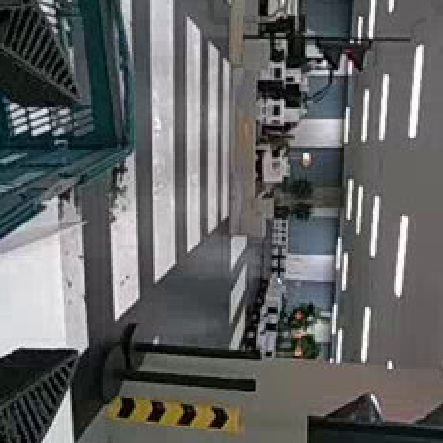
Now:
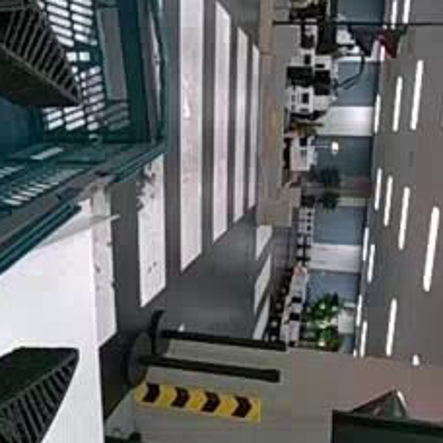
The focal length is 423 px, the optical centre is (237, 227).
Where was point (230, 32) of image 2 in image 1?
[200, 45]
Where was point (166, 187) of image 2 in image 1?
[138, 200]
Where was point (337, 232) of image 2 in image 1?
[311, 242]
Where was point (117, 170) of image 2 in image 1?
[82, 171]
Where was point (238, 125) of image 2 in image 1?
[210, 137]
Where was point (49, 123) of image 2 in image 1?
[14, 129]
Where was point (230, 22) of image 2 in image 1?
[200, 36]
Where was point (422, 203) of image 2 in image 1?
[392, 211]
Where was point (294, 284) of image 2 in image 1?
[269, 295]
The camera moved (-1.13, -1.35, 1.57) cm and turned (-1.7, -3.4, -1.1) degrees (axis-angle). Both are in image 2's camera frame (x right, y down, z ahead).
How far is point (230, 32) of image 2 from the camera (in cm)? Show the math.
Match in image 1: (200, 45)
Lens distortion: small
With the camera's turn undone = (200, 45) rotated by (1.7, 3.4, 1.1) degrees = (229, 30)
Disparity in y = 30 - 32 = -2 px, too small to triangulate
Depth by eye: about 423.4 cm
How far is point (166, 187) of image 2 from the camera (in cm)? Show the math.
Match in image 1: (138, 200)
Lens distortion: small
With the camera's turn undone = (138, 200) rotated by (1.7, 3.4, 1.1) degrees = (165, 186)
Disparity in x = 165 - 166 = -1 px, too small to triangulate
Depth by eye: about 290.1 cm
